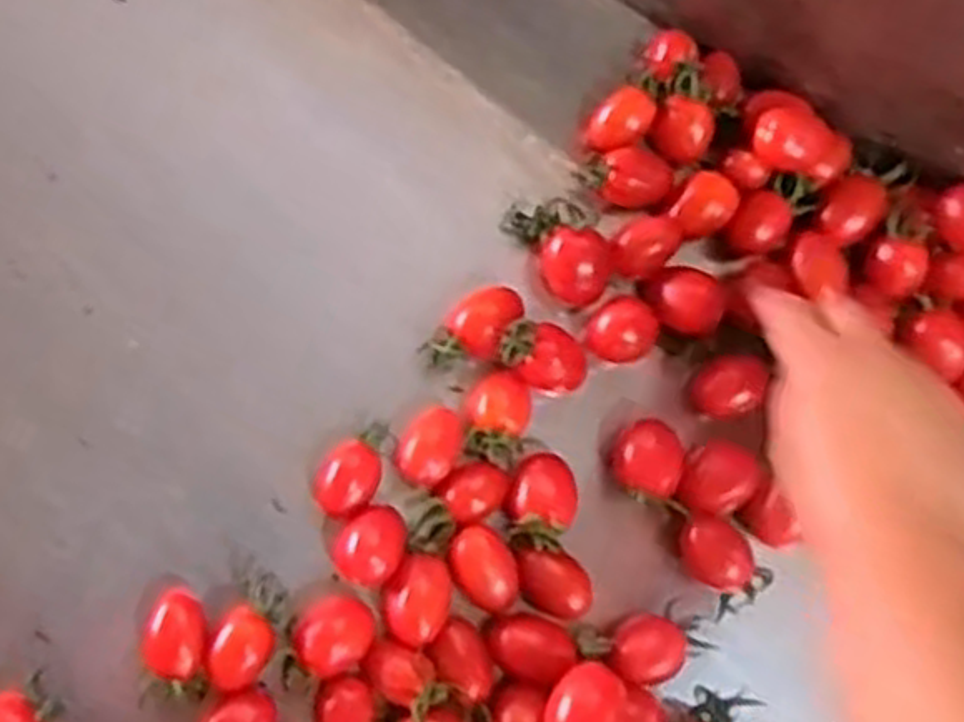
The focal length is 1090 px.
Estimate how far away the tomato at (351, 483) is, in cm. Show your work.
Edges: (345, 438), (345, 518)
Physical size ≈ 3.6 cm
Size in the image = 518 − 438 = 80 px
Depth = focal length × physical size / size in the image = 1090 × 3.6 / 80 = 49.0 cm
